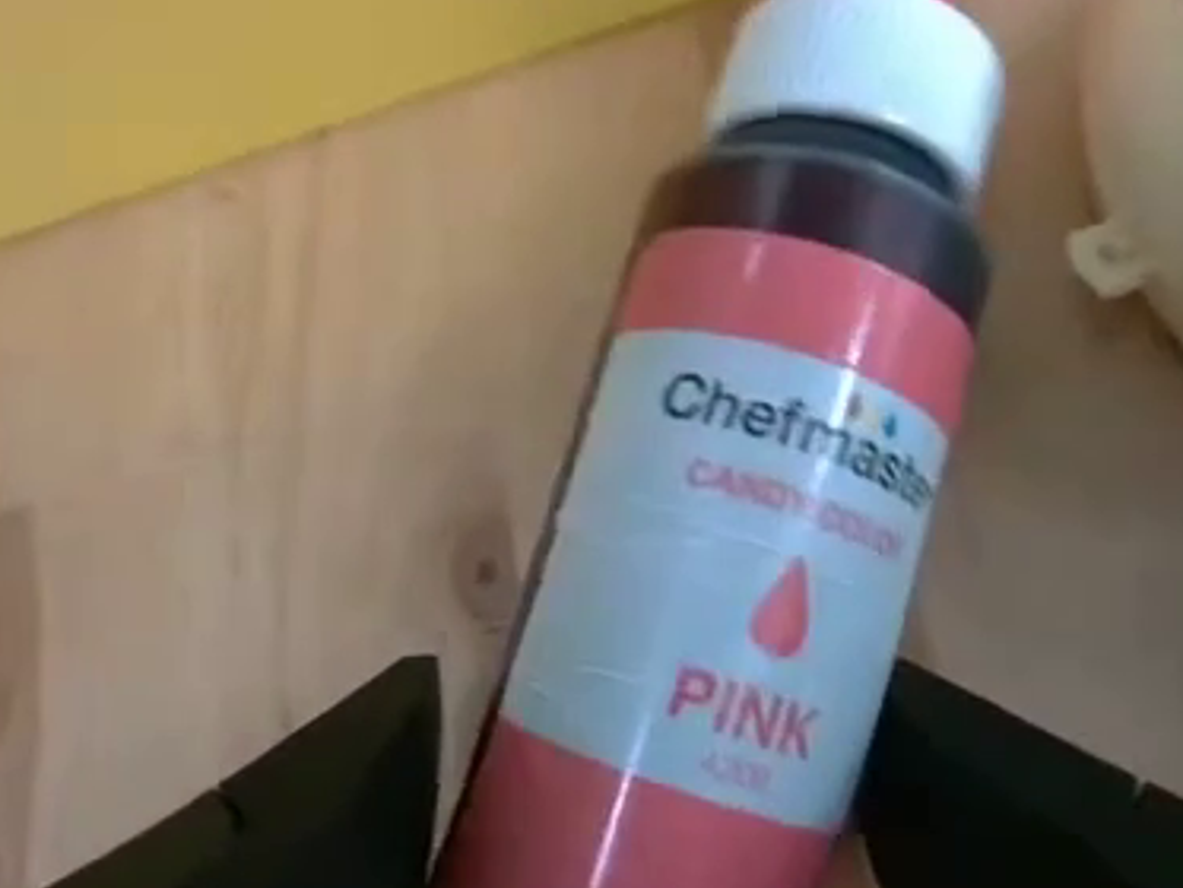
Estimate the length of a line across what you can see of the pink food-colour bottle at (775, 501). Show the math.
True size ~ 3.1 cm
Edge pixels: (579, 439), (924, 548)
Size in pixels = sqrt((924 - 579)**2 + (548 - 439)**2) = 362 px
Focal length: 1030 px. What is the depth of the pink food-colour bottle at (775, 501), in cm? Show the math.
Depth = focal length * true size / size in pixels = 1030 * 3.1 / 362 = 8.8 cm
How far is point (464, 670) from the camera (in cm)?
11.0
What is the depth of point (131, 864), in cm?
6.3
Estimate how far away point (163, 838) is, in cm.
6.7
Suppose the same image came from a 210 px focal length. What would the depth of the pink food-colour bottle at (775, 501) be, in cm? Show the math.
Depth = focal length * true size / size in pixels = 210 * 3.1 / 362 = 1.8 cm
